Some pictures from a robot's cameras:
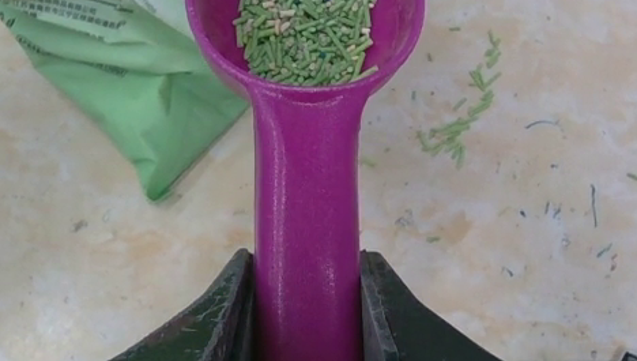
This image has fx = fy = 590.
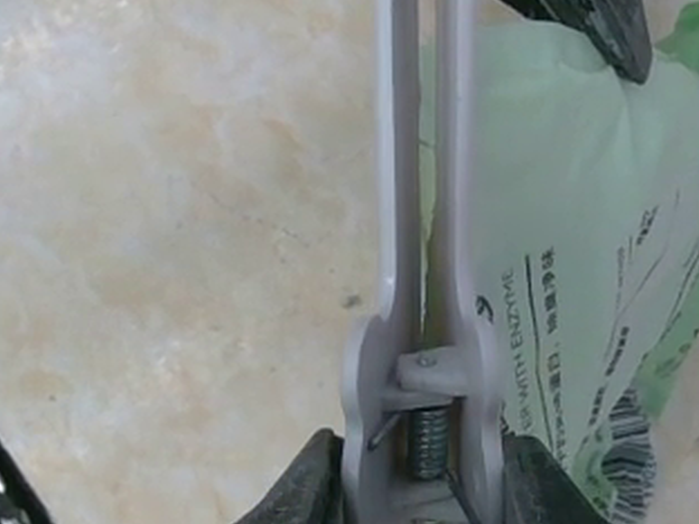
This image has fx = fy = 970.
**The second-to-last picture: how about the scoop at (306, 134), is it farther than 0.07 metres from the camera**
Yes.

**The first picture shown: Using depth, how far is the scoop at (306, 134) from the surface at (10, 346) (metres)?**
~0.234 metres.

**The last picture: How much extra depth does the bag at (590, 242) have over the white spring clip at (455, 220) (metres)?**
~0.070 metres.

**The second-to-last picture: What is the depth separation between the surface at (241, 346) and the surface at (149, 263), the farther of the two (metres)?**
~0.210 metres.

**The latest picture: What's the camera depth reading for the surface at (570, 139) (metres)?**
~0.216 metres.

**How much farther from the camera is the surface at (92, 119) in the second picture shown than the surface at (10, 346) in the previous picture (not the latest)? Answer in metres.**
0.162 metres.

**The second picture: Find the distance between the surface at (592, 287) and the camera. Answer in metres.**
~0.221 metres.

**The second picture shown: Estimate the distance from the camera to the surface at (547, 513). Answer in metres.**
~0.105 metres.

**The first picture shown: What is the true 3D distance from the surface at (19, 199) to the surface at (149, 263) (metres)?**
~0.084 metres.

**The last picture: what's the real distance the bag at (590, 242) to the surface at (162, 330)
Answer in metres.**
~0.265 metres.

